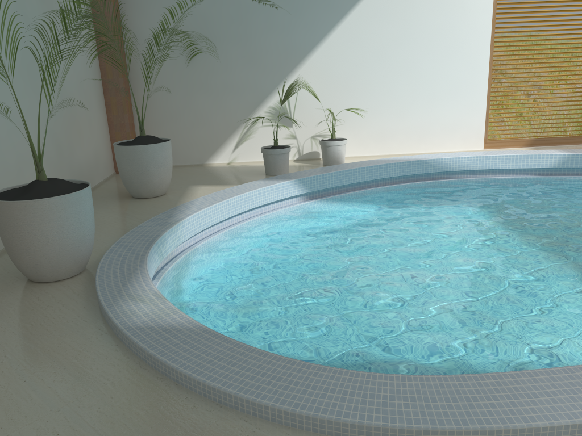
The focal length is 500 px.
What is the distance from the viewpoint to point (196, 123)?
25.2ft

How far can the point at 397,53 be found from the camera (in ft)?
24.6

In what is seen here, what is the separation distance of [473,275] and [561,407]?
2122mm

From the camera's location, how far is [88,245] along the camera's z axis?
3699 millimetres

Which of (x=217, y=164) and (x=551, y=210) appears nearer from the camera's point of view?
(x=551, y=210)

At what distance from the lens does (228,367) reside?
235 centimetres

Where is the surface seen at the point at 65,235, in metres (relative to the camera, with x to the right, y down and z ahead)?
(-1.56, 0.12, 3.48)

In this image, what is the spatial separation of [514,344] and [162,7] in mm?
6439

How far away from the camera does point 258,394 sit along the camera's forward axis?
7.03 feet

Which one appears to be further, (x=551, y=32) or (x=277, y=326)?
(x=551, y=32)

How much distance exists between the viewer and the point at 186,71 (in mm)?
7451

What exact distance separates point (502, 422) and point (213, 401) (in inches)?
47.1

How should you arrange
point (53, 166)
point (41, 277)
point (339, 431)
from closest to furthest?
1. point (339, 431)
2. point (41, 277)
3. point (53, 166)

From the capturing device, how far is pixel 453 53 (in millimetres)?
7549

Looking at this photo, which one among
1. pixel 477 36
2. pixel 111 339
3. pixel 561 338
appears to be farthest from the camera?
pixel 477 36

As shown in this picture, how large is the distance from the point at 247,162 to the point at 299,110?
113cm

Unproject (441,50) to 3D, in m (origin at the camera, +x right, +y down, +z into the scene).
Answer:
(2.25, -2.51, 7.53)

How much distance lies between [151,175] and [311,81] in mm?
3050

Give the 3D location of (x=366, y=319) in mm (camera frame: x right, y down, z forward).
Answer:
(512, 693, 3424)

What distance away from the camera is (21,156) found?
472 cm

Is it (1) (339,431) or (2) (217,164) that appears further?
(2) (217,164)

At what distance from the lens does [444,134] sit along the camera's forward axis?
790 centimetres

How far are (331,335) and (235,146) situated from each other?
16.5ft
